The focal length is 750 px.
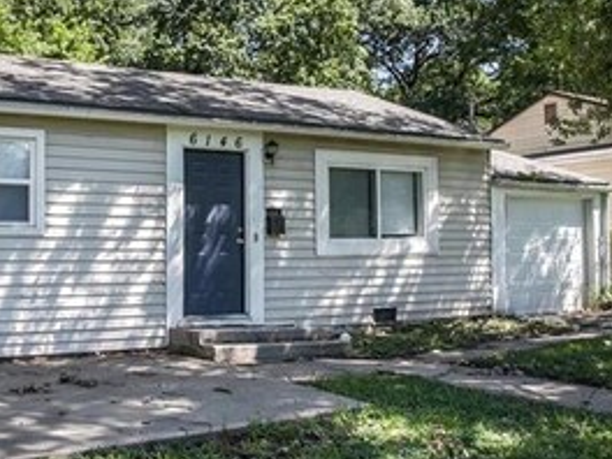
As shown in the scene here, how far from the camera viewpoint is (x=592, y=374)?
7526mm

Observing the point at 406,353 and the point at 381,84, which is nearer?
the point at 406,353

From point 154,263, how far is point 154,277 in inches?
6.3

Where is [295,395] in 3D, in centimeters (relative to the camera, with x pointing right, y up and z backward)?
(-12, -128, -597)

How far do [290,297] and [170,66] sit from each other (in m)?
14.3

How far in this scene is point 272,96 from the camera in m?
11.1

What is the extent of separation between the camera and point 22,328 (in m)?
7.42

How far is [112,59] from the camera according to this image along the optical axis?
21.2m

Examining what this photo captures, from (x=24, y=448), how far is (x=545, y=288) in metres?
10.7

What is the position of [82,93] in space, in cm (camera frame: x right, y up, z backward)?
(-253, 154, -810)

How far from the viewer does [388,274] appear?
1063 cm

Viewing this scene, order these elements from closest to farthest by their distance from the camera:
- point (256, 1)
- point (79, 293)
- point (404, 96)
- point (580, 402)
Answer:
1. point (580, 402)
2. point (79, 293)
3. point (256, 1)
4. point (404, 96)

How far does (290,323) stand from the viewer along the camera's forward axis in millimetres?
9488

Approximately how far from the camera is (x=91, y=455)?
4.26 metres

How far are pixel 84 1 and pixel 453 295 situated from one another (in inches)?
638

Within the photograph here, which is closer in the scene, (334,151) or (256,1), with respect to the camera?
(334,151)

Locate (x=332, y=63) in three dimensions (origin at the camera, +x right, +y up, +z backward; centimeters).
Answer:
(70, 515, -2359)

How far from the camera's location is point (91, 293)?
7943 millimetres

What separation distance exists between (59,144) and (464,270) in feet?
21.0

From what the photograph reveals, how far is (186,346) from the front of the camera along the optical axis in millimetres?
8220

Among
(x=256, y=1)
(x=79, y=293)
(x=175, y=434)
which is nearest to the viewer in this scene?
(x=175, y=434)

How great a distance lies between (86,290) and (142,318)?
30.3 inches

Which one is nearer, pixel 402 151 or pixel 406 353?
pixel 406 353
